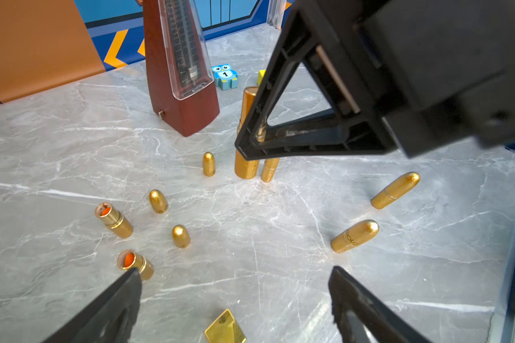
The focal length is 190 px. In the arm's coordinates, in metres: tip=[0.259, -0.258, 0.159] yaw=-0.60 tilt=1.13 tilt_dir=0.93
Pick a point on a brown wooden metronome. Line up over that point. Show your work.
Brown wooden metronome: pixel (180, 80)
Spot straight below the gripper: (225, 304)
Gap right in the picture ≈ -0.080 m
Gap up in the picture ≈ 0.255 m
Picture right, in the arm's axes = (cos(yaw), sin(yaw)) = (cos(-0.60), sin(-0.60)) = (0.825, -0.565)
Picture up, in the arm's axes = (-sin(yaw), cos(yaw)) = (0.565, 0.825)
Move = gap right * picture right + gap up * picture up = -0.080 * (0.825, -0.565) + 0.255 * (0.565, 0.825) = (0.078, 0.256) m
Goal = tip + move = (0.259, -0.258) + (0.078, 0.256) = (0.337, -0.002) m
Length of the move = sqrt(0.078^2 + 0.256^2) = 0.268 m
Lined up to begin with (within 0.02 m)? 0.268 >= 0.02, so no
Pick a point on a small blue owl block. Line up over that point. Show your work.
Small blue owl block: pixel (226, 76)
Spot straight below the gripper: (225, 304)
Gap right in the picture ≈ -0.014 m
Gap up in the picture ≈ 0.392 m
Picture right, in the arm's axes = (cos(yaw), sin(yaw)) = (cos(-0.60), sin(-0.60)) = (0.825, -0.565)
Picture up, in the arm's axes = (-sin(yaw), cos(yaw)) = (0.565, 0.825)
Move = gap right * picture right + gap up * picture up = -0.014 * (0.825, -0.565) + 0.392 * (0.565, 0.825) = (0.210, 0.331) m
Goal = tip + move = (0.259, -0.258) + (0.210, 0.331) = (0.469, 0.073) m
Length of the move = sqrt(0.210^2 + 0.331^2) = 0.392 m
Lined up to begin with (within 0.02 m)? 0.392 >= 0.02, so no
